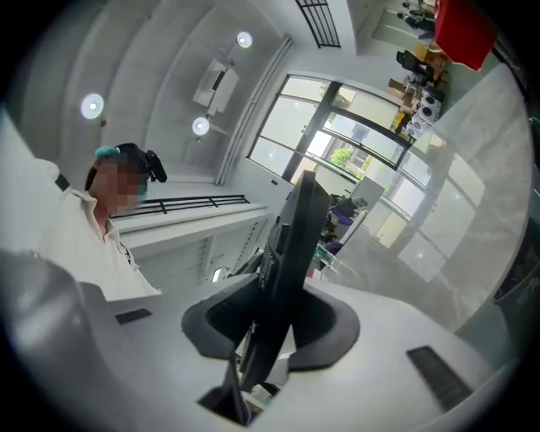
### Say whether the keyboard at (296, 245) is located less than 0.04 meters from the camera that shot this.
Nope.

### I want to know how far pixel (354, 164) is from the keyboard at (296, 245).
Around 3.68 meters.

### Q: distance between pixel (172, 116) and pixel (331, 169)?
Around 4.36 meters.

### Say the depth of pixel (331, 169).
Around 3.02 meters.

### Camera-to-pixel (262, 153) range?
Around 3.69 meters.

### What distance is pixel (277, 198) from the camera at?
Around 3.59 meters.

